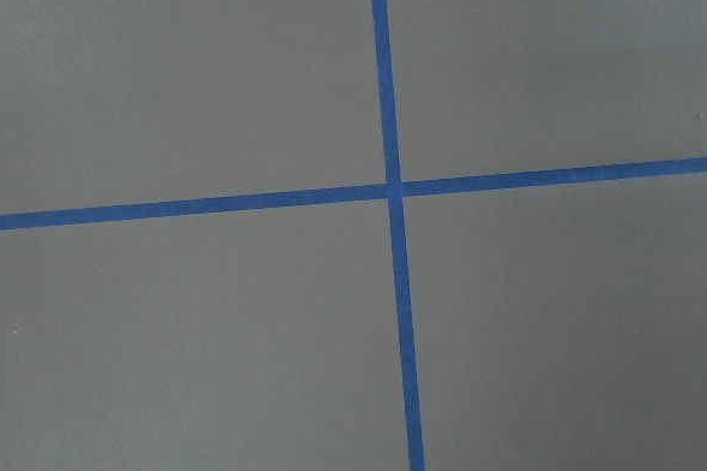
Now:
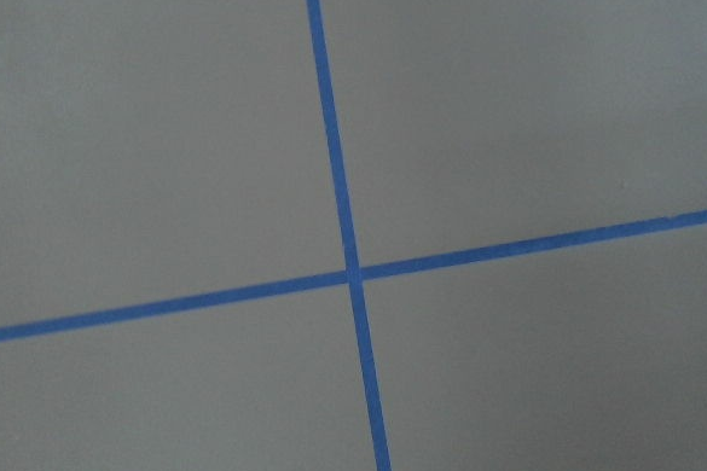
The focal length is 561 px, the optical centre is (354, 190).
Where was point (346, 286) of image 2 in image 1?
[385, 201]
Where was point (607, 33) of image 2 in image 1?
out of view
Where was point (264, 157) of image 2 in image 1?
[305, 50]
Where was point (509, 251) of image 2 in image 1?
[567, 177]
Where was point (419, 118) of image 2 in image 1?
[483, 21]
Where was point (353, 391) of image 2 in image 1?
[383, 313]
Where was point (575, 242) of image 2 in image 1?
[640, 173]
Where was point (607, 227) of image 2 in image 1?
[676, 160]
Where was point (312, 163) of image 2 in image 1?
[358, 62]
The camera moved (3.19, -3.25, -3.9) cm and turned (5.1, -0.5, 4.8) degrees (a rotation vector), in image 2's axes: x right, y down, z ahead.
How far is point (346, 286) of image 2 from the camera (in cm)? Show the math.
Same point in image 1: (385, 201)
Lens distortion: small
Without the rotation = (385, 201) rotated by (-5.1, 0.5, -4.8) degrees = (393, 248)
Parallax in x = 393 - 346 = 47 px
Pixels from centre = 393 - 354 = 39 px
Depth = (focal length * move right - pixels from centre * move ahead) / parallax = (561 * 3.19 - 39 * (-3.9)) / 47 = (1789.59 - (-152.1)) / 47 = 1941.69 / 47 = 41.3 cm
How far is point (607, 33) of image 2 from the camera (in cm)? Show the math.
Same point in image 1: out of view, so can't triangulate
Depth: about 43.0 cm
